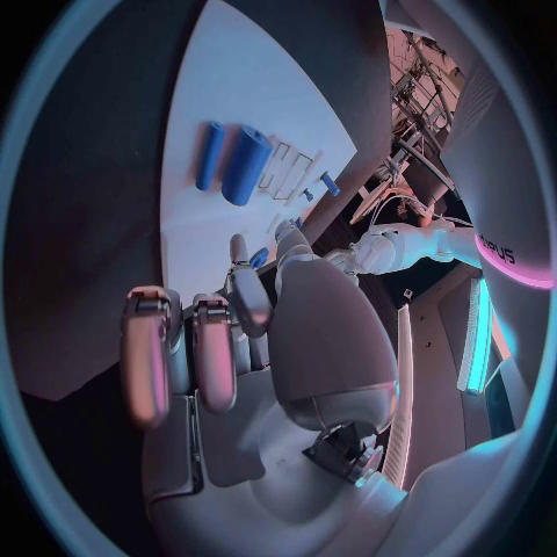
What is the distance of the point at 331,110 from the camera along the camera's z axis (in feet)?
0.53

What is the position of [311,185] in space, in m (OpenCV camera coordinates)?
(0.073, -0.147, 0.286)

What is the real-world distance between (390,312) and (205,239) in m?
2.96

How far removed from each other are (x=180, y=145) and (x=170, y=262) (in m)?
0.13

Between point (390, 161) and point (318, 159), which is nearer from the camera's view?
point (318, 159)

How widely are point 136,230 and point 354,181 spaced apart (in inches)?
24.38

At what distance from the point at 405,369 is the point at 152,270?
2.68m

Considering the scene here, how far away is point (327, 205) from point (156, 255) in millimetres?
520

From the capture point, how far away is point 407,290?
2343 mm

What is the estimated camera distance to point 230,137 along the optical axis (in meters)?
0.12

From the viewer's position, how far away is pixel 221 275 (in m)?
0.34

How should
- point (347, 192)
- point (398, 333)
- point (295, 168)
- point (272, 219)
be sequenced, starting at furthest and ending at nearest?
point (398, 333)
point (347, 192)
point (272, 219)
point (295, 168)

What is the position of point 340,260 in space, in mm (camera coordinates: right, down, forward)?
(178, -37, 403)

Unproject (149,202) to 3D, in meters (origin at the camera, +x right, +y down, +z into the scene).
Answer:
(-0.113, -0.055, 0.110)

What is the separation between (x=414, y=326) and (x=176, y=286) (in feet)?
10.07

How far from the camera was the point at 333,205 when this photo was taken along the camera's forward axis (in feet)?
1.86

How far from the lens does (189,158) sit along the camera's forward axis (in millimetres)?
107

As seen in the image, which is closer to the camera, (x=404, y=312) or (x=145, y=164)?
(x=145, y=164)

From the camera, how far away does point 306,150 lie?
7.90 inches

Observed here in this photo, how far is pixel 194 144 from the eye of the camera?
0.10 meters

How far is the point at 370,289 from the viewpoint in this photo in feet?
6.52

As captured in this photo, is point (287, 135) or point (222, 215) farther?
point (222, 215)

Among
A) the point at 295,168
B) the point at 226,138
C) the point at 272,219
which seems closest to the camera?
the point at 226,138
